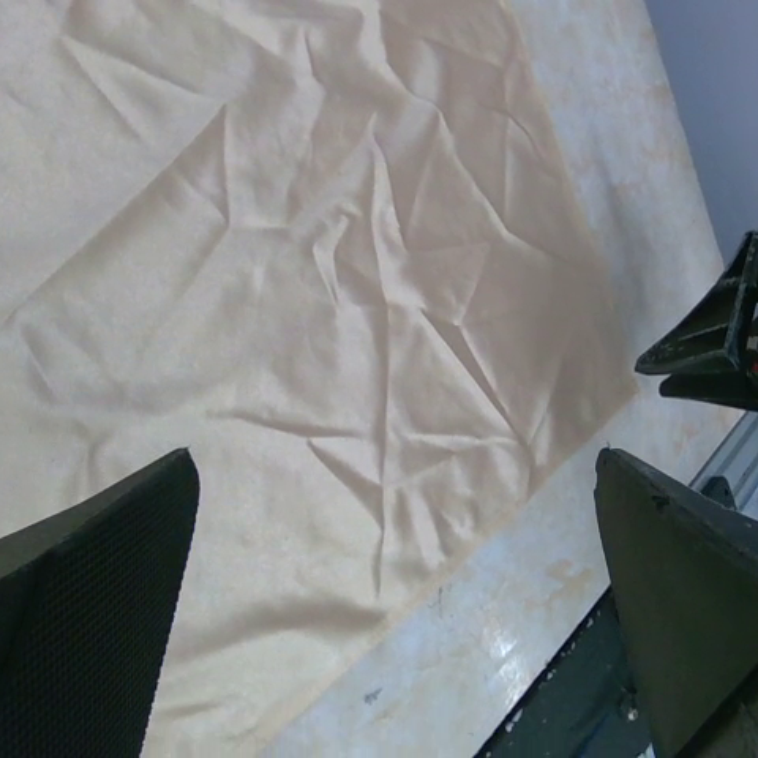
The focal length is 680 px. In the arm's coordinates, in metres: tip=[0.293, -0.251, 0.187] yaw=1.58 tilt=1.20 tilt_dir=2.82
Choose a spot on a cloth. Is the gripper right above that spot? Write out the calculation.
Cloth: pixel (122, 229)
Where the gripper would land: (127, 493)
Error right in the picture ≈ -0.014 m
Error up in the picture ≈ 0.109 m
Picture right, in the arm's axes = (cos(yaw), sin(yaw)) = (cos(1.58), sin(1.58)) = (-0.009, 1.000)
Picture up, in the arm's axes = (-sin(yaw), cos(yaw)) = (-1.000, -0.009)
Move = error right * picture right + error up * picture up = -0.014 * (-0.009, 1.000) + 0.109 * (-1.000, -0.009) = (-0.109, -0.015) m
Target = tip + move = (0.293, -0.251) + (-0.109, -0.015) = (0.184, -0.266) m
Distance to move = sqrt((-0.109)^2 + (-0.015)^2) = 0.110 m
Lined up (within 0.02 m)? 0.110 >= 0.02, so no
